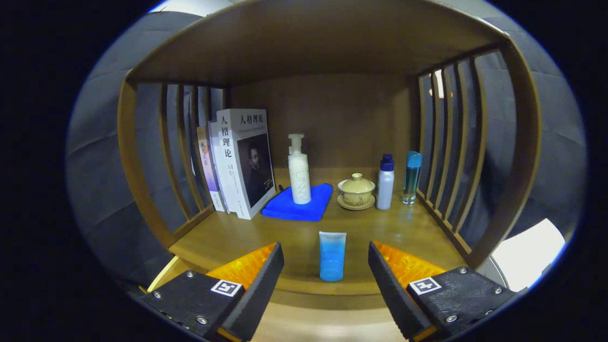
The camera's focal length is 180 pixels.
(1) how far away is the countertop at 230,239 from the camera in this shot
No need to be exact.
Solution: 31 centimetres
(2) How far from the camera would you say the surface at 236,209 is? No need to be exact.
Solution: 38 centimetres
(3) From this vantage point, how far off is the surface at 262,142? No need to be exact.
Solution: 45 centimetres
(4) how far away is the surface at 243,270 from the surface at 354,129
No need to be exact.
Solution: 43 centimetres
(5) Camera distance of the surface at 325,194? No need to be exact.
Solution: 44 centimetres
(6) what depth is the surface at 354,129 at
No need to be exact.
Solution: 44 centimetres
